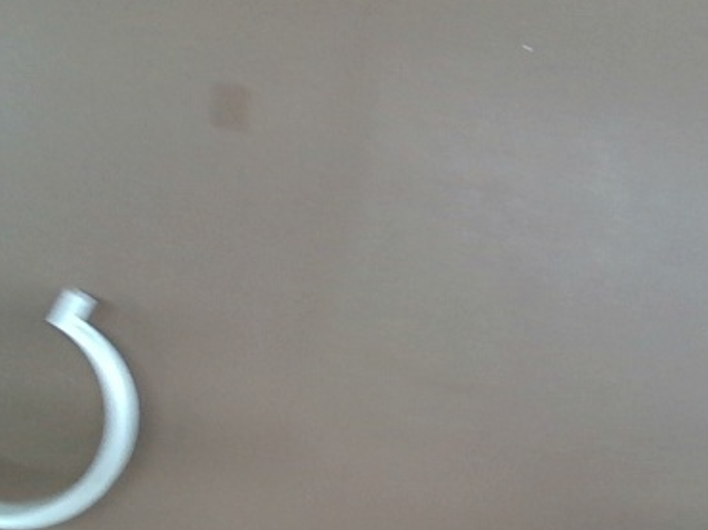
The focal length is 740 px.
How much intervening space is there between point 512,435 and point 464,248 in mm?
147

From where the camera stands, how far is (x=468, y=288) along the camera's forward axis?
1.788 feet

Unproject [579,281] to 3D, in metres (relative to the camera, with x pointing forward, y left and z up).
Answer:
(0.549, -0.169, -0.013)

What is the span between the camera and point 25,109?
0.52 m

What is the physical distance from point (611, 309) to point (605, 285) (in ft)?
0.06

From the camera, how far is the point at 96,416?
1.751 ft

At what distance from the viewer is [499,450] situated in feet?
1.81

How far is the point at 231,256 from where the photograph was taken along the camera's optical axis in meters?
0.53

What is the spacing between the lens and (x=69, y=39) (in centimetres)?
52.3

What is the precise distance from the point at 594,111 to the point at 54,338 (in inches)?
16.61

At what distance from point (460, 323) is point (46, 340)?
298 millimetres

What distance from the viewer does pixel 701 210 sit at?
551mm

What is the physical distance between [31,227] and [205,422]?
7.18 inches

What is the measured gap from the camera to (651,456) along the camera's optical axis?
55.8cm

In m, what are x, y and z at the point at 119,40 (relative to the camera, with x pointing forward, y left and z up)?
(0.524, 0.159, 0.152)

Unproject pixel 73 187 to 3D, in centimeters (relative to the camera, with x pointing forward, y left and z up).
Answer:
(52.7, 19.4, 5.3)

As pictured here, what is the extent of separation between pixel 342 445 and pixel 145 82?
29.2cm

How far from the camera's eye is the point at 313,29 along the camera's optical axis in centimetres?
53.1
